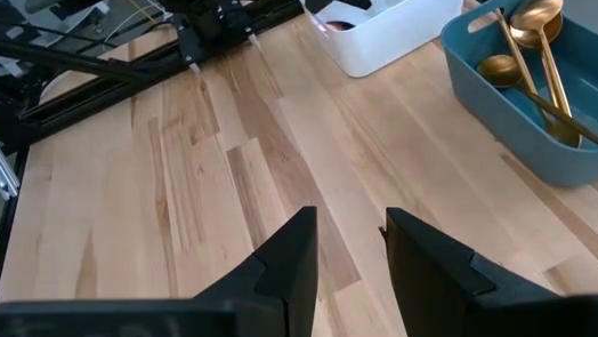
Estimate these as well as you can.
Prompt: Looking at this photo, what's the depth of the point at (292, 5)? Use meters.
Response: About 0.619 m

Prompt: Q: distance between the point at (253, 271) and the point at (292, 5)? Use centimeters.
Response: About 62.5 cm

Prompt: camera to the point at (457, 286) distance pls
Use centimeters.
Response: About 6.1 cm

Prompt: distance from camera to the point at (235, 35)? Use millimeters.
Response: About 601 mm

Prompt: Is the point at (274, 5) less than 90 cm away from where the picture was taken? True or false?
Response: True

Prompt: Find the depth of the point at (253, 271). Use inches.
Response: About 2.7 in

